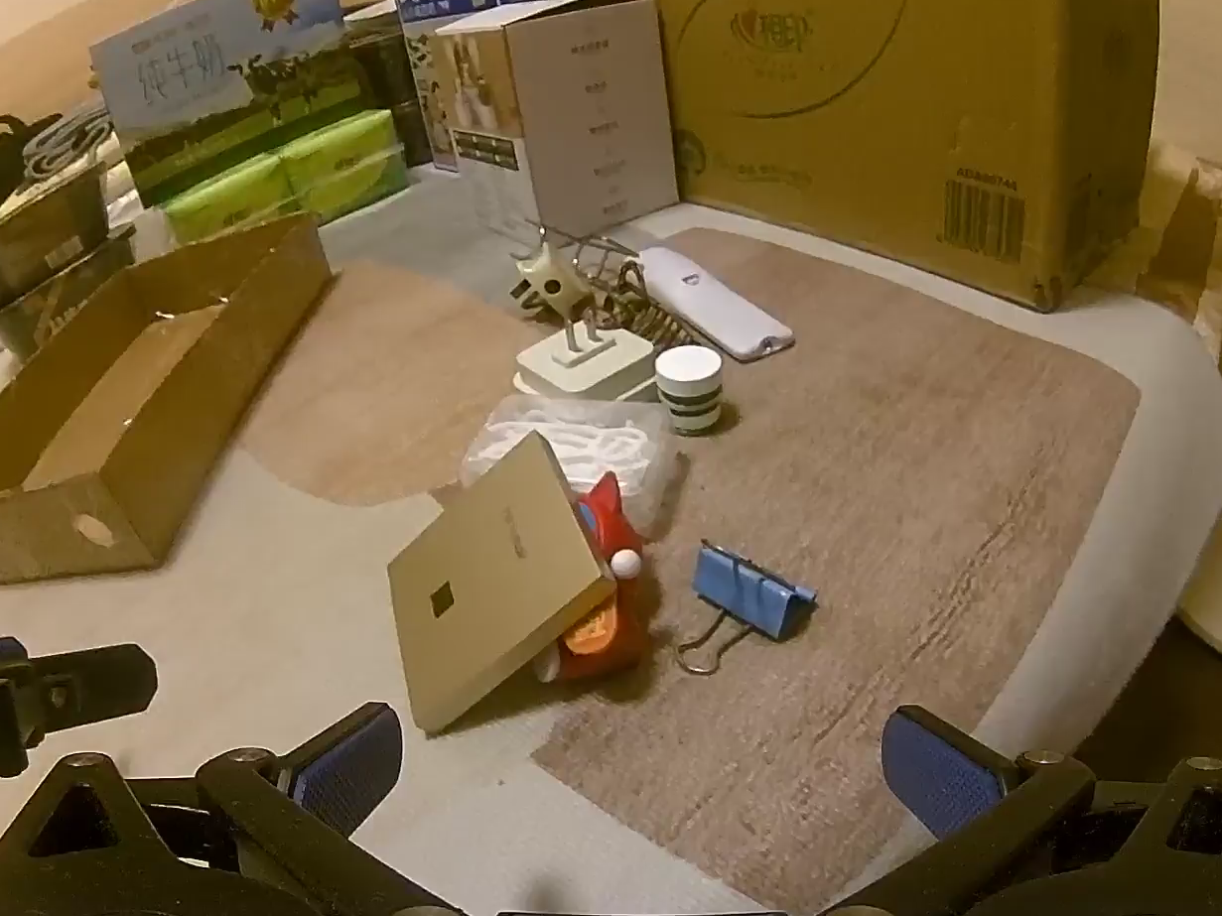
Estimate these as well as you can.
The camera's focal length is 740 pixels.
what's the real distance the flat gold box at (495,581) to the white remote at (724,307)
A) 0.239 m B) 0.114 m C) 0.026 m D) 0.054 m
A
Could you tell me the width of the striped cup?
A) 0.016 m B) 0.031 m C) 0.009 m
B
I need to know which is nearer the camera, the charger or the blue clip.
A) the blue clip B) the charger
A
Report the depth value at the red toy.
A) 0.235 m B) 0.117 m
A
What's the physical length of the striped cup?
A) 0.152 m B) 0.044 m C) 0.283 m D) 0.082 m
B
